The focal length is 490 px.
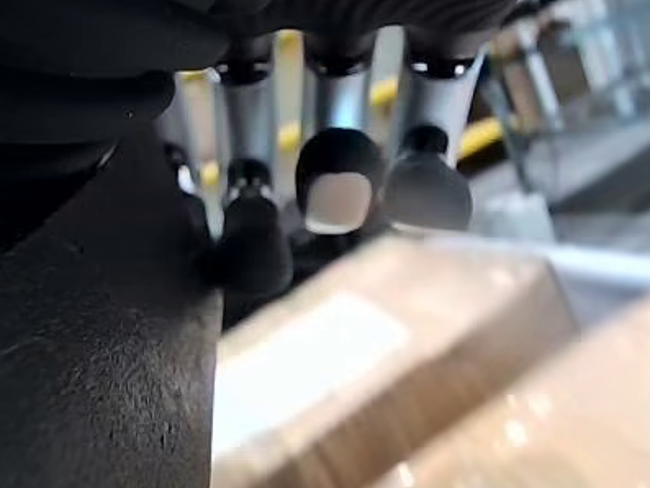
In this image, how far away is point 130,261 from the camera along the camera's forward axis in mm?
76

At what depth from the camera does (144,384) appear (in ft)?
0.24

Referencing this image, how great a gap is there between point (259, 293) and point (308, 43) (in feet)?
0.19

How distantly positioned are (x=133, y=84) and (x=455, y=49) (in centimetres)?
7.4

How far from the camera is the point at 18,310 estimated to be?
51mm

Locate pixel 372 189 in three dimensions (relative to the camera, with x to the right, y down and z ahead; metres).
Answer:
(0.011, -0.013, 0.120)

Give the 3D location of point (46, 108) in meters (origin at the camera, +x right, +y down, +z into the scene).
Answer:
(-0.034, -0.016, 0.056)

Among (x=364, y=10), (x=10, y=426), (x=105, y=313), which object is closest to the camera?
(x=10, y=426)

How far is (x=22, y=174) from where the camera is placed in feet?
0.21

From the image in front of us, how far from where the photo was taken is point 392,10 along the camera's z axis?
96 millimetres

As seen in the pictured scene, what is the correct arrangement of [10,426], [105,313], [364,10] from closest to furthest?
[10,426] < [105,313] < [364,10]

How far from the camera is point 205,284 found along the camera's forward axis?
0.10 m

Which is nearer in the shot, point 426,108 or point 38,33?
point 38,33

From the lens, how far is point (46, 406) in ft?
0.17

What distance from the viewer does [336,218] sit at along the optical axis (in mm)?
121

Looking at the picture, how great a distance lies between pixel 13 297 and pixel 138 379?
2.7 centimetres

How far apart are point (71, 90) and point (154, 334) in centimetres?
4.0

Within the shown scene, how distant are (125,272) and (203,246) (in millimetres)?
33

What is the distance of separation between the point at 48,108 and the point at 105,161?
17mm

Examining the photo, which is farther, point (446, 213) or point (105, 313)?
point (446, 213)

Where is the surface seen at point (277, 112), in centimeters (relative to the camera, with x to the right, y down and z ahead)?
(-1.2, -3.5, 12.9)

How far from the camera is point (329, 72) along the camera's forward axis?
11.8 centimetres

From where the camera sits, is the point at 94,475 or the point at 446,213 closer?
the point at 94,475
